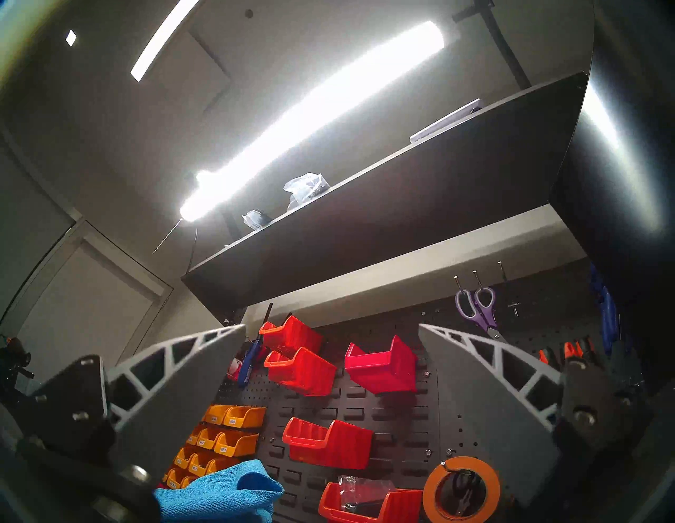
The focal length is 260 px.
Operator: Estimate how far point (355, 368) lies from point (292, 98) in the physical scene. Reply in plain English.
Robot: Around 175.6 centimetres.
Operator: whats closer to the camera point (355, 368) or point (423, 497)
Reply in plain English.
Robot: Closer: point (423, 497)
Operator: Estimate the true distance between point (124, 112) and point (527, 102). Reply in plain English.
Robot: Just about 269.8 centimetres.
